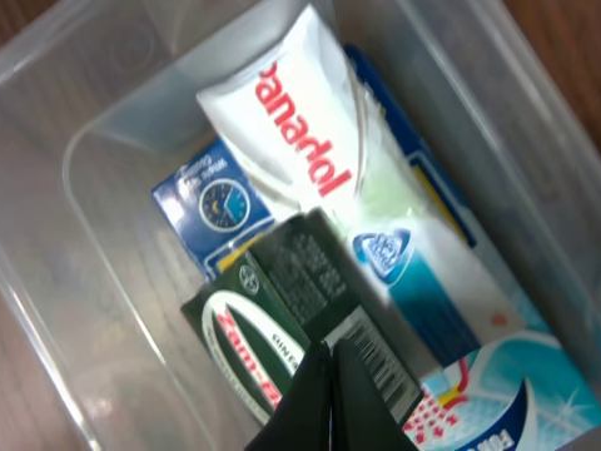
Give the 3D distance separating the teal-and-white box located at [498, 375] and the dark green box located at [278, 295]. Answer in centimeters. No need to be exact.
7 cm
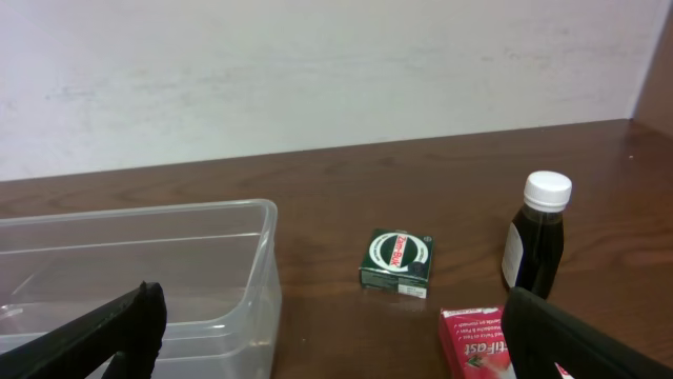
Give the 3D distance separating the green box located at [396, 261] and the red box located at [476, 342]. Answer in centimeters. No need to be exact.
10 cm
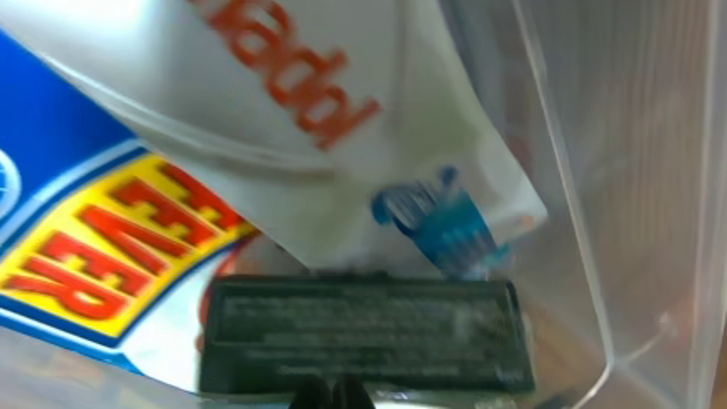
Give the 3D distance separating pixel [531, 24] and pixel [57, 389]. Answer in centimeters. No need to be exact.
19 cm
